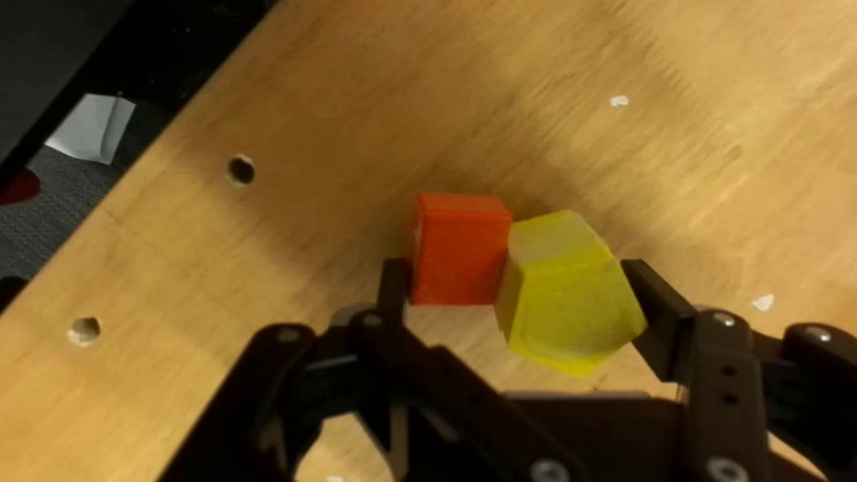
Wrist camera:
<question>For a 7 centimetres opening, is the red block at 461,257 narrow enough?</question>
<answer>Yes.</answer>
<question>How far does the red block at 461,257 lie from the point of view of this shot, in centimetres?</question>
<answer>~14.7 centimetres.</answer>
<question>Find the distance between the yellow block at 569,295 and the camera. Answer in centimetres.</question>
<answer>~13.6 centimetres.</answer>
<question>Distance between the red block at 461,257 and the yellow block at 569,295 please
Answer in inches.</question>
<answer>~1.3 inches.</answer>
